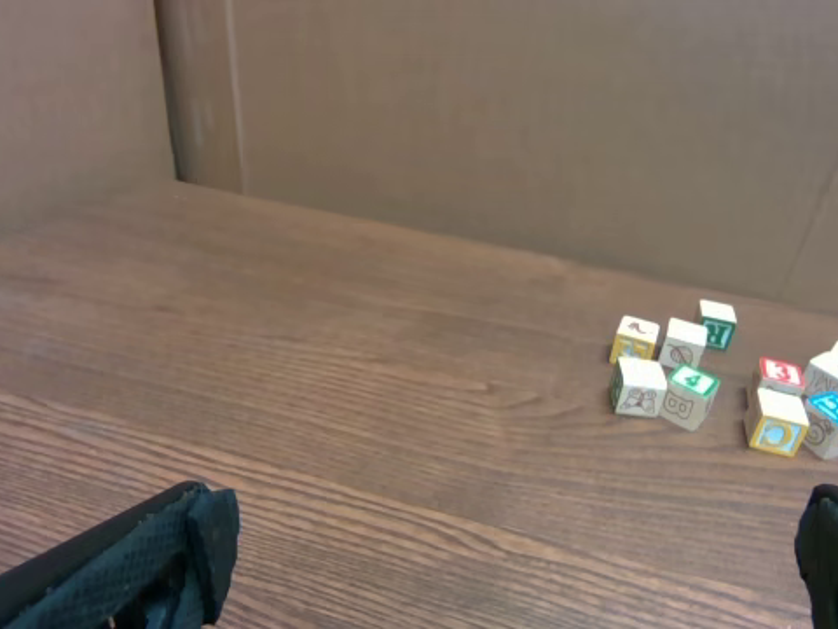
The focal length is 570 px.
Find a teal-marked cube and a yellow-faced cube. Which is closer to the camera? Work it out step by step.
Teal-marked cube: at (716, 313), depth ≈ 48.8 cm
Yellow-faced cube: at (776, 421), depth ≈ 37.2 cm
Depths: 37.2 < 48.8
Closer: yellow-faced cube
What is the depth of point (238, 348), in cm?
41.3
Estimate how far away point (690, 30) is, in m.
0.518
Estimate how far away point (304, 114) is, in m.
0.677
